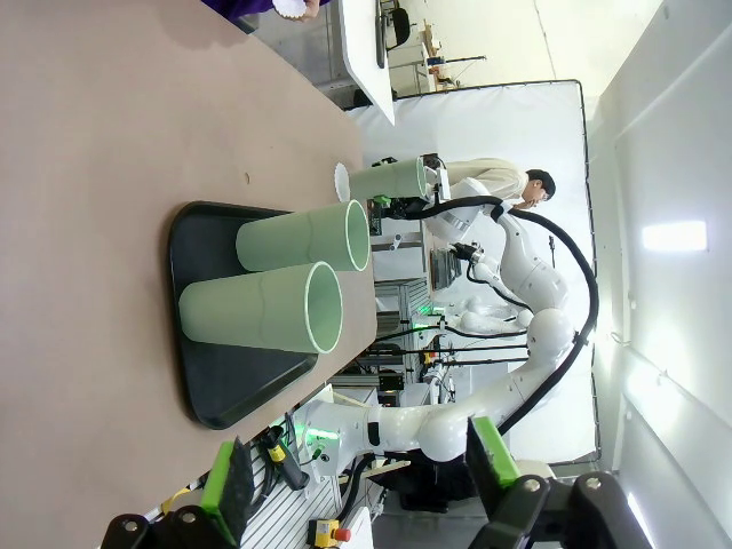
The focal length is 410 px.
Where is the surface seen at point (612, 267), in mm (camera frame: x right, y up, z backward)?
(2452, 157, -3524)

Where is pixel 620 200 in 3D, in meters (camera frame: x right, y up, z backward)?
(2.465, 0.781, -3.346)

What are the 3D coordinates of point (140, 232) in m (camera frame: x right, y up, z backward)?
(-0.213, 0.049, -0.361)

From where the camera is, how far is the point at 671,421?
2473 mm

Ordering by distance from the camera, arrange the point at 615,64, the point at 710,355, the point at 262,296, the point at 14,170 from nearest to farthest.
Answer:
1. the point at 14,170
2. the point at 262,296
3. the point at 710,355
4. the point at 615,64

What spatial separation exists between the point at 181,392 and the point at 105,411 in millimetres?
111

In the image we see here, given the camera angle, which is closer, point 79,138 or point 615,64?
point 79,138

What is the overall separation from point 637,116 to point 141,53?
3767 mm

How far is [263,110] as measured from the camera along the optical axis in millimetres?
616

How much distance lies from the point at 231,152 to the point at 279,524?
71.5cm

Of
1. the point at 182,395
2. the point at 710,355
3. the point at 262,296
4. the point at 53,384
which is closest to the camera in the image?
the point at 53,384

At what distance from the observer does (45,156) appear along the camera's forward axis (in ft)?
0.808

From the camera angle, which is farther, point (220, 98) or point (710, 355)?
point (710, 355)

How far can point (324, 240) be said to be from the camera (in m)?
0.479

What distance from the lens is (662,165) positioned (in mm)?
2552

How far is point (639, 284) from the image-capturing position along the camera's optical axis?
3.095 metres

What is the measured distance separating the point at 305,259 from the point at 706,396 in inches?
119.35

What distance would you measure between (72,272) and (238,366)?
284 mm

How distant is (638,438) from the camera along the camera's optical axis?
117.31 inches

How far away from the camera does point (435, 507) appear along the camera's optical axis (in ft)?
9.499

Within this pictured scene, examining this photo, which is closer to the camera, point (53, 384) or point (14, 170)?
point (14, 170)

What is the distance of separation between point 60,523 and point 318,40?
10.332 ft

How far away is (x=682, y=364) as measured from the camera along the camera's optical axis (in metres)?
2.415
